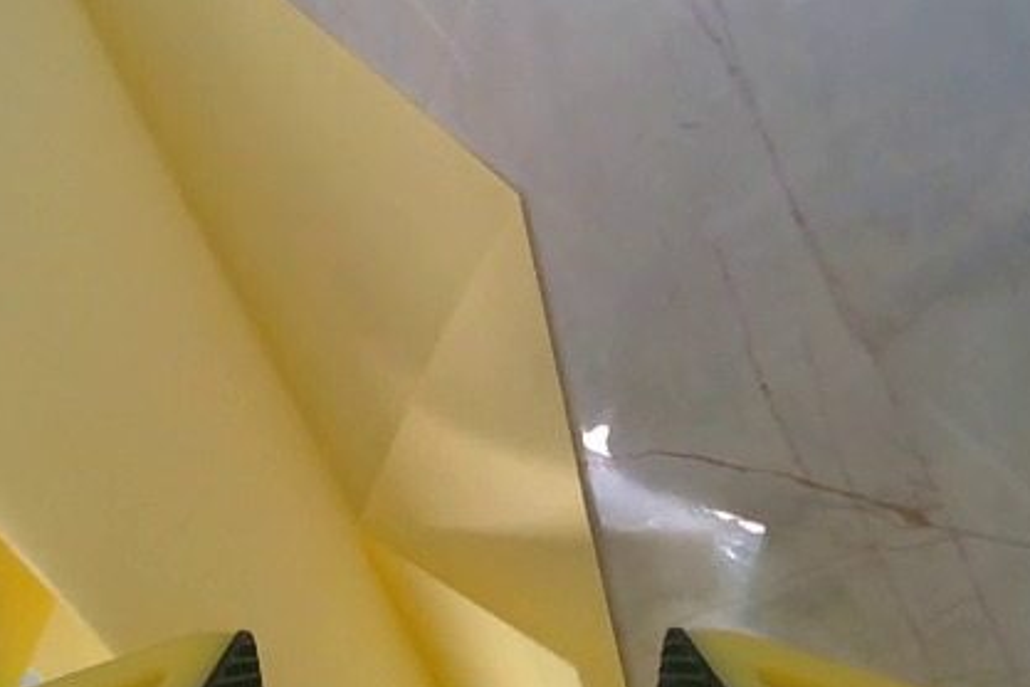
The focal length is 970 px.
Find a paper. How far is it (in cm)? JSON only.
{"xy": [188, 300], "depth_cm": 12.9}
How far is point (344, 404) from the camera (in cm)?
12.9
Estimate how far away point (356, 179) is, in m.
0.118
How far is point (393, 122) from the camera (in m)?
0.112
